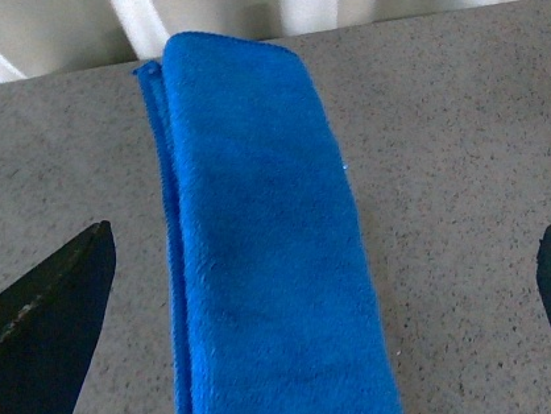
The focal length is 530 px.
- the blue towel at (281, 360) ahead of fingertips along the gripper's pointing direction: 59 millimetres.
